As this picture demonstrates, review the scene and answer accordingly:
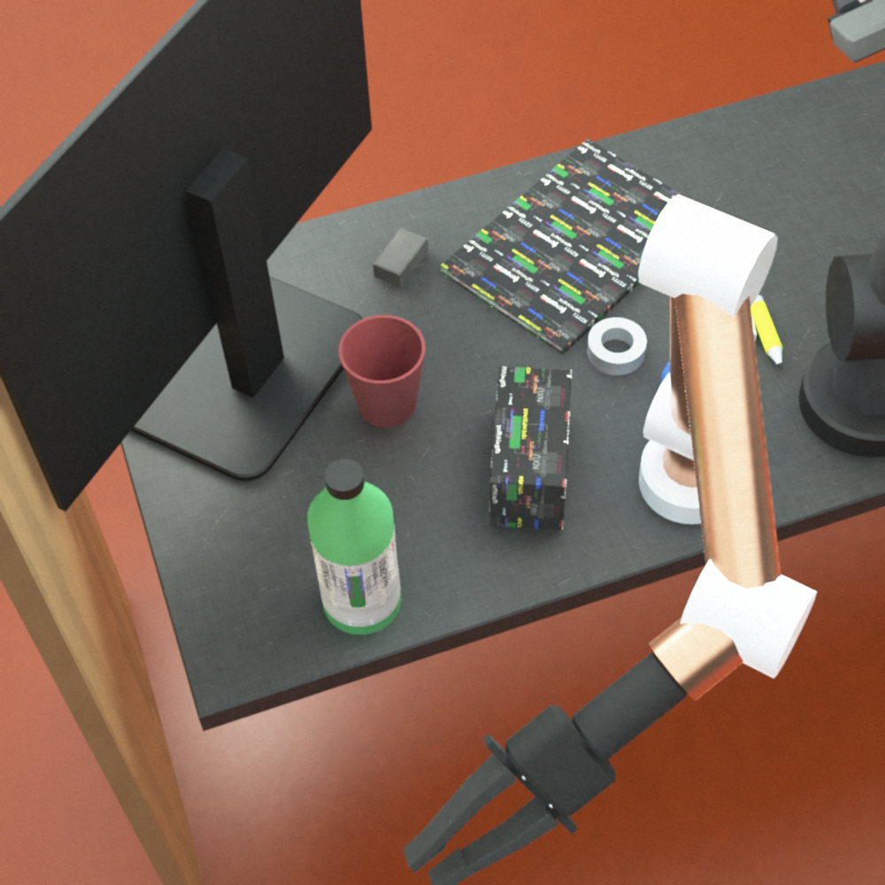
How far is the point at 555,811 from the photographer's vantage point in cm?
113.4

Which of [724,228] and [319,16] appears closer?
[724,228]

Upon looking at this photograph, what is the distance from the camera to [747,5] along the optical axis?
2718mm

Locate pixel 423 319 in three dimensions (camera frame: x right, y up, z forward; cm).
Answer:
(-1.9, 12.3, 153.5)

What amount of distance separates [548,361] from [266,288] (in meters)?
0.29

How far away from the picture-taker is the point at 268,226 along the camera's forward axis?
1419 mm

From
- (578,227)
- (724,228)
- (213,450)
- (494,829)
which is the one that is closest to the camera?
(724,228)

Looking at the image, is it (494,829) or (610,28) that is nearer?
(494,829)

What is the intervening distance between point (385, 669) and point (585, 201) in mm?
556

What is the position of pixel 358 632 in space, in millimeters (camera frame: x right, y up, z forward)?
(-72, -164, 1334)

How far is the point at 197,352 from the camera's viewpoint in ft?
4.94

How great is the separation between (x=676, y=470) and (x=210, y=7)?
21.85 inches

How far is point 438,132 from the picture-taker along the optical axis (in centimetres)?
256.1

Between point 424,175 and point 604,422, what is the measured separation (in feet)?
3.74

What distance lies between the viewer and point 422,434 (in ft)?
4.78

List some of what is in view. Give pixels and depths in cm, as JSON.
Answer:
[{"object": "box", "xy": [530, 448], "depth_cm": 135.5}, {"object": "bottle", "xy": [355, 550], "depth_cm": 122.3}]

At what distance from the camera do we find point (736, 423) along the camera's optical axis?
107.7cm

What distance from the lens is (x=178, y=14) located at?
2.75 m
